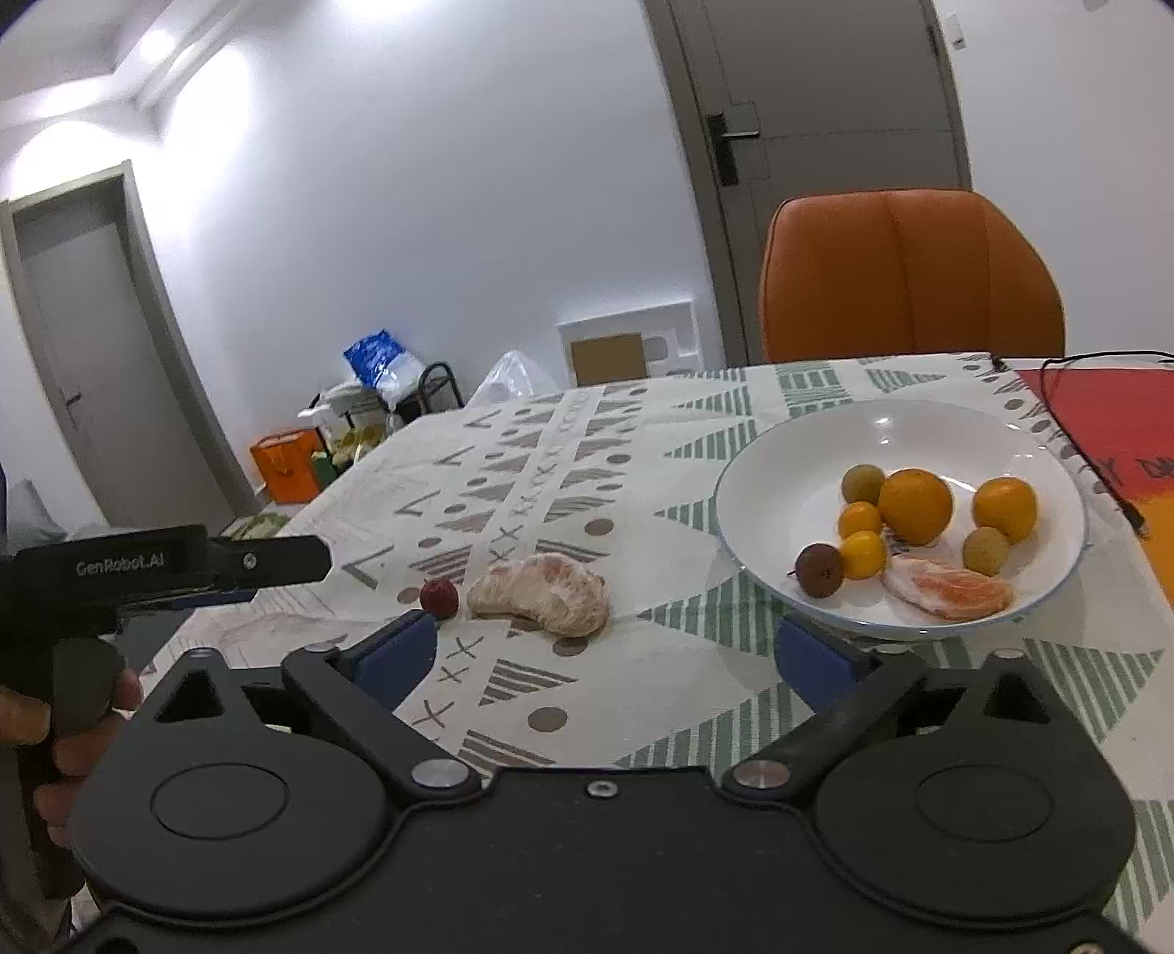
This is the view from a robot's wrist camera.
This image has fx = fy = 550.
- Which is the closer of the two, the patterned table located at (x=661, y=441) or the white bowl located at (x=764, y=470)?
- Going with the white bowl.
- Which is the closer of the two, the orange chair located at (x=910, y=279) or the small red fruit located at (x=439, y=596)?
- Going with the small red fruit.
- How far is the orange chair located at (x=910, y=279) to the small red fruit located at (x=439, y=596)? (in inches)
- Roughly 29.5 in in a straight line.
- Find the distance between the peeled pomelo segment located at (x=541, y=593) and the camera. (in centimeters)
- It's roughly 29.8 cm from the lens.
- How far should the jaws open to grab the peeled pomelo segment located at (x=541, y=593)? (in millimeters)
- Looks like 44 mm.
